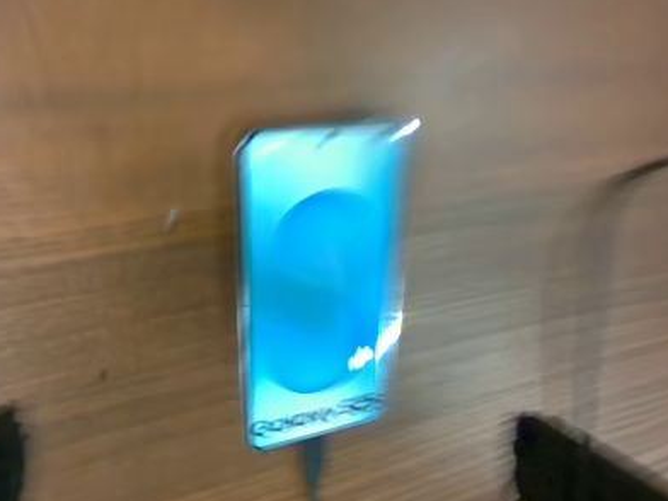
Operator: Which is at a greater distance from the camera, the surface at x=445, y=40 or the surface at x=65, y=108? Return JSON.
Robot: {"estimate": "surface at x=445, y=40"}
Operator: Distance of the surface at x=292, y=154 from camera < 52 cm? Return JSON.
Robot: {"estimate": true}
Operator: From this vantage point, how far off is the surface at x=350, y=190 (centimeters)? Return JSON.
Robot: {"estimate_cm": 22.6}
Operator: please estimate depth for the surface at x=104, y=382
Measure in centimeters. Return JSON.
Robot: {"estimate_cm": 21.1}
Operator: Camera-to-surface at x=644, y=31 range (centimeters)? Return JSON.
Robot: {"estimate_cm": 28.6}
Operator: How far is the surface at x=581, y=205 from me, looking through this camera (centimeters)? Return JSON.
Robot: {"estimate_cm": 30.8}
